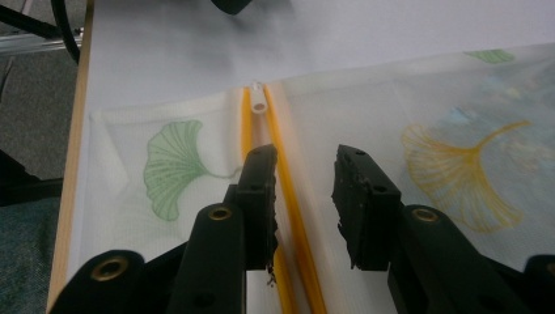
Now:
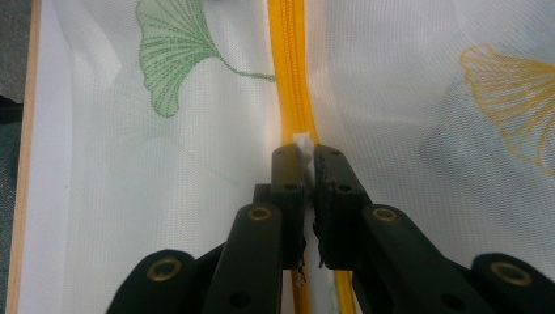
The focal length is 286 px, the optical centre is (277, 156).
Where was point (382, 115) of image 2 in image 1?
hidden
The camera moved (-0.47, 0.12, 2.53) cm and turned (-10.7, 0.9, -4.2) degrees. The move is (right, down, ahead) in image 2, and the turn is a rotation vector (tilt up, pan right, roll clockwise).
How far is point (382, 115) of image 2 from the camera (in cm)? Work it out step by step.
Match in image 1: hidden, so can't triangulate
Estimated depth ≈ 10.0 cm
